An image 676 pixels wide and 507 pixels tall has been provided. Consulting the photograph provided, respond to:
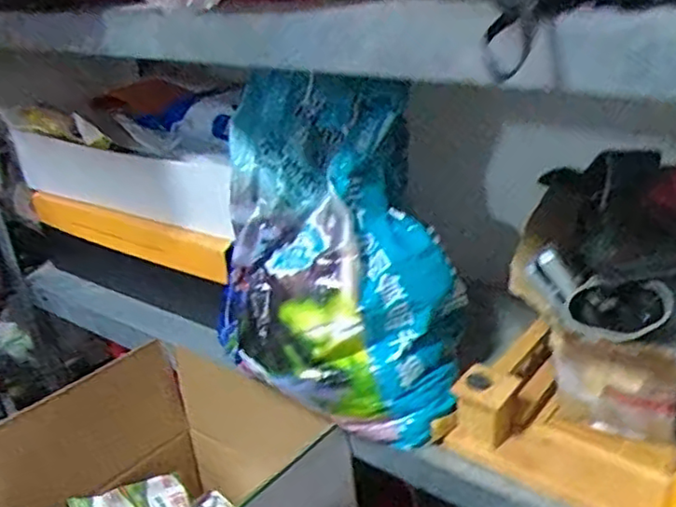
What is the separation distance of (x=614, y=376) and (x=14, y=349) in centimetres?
103.4

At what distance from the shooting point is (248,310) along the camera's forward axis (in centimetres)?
64.4

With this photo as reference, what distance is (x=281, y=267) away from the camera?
24.49 inches

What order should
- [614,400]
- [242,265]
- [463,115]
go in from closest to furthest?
[614,400] < [242,265] < [463,115]

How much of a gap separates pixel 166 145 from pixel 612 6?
568 millimetres

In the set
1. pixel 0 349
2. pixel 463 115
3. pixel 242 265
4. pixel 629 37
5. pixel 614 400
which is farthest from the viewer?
pixel 0 349

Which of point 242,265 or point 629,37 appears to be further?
point 242,265

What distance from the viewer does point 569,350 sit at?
0.535 metres

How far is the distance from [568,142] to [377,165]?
315 millimetres

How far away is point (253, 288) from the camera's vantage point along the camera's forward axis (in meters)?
0.641

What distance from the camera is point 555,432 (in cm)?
57.5

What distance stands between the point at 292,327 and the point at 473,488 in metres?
0.207

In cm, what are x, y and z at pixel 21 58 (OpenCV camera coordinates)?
(-38.5, -23.8, 81.4)

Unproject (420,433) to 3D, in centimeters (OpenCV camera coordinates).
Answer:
(7.4, 16.0, 59.4)

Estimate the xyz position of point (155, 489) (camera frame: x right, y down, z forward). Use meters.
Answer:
(-0.208, 0.270, 0.762)

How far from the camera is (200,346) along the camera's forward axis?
811mm

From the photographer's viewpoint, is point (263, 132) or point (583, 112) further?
point (583, 112)

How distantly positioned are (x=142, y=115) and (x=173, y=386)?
0.362 meters

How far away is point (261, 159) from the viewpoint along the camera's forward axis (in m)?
0.674

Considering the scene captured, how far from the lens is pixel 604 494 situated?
1.742 feet

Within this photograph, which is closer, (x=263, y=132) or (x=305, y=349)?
(x=305, y=349)

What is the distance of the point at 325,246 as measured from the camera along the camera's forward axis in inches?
23.94

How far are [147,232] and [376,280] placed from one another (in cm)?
31.4
